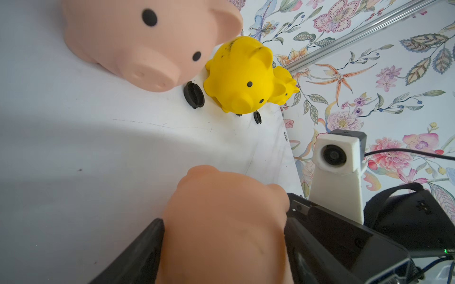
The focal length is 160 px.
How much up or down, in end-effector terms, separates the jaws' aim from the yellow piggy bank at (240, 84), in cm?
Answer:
Move 5.2 cm up.
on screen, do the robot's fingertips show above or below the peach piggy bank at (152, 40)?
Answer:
The robot's fingertips appear below the peach piggy bank at (152, 40) in the photo.
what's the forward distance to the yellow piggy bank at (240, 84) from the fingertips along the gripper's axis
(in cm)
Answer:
Around 16.1 cm to go.
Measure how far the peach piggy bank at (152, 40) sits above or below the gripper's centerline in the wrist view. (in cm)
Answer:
Estimate: 9.4 cm up.
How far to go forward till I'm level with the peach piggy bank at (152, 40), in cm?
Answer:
About 4.3 cm along the axis.
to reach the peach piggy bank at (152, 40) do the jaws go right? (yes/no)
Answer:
No.
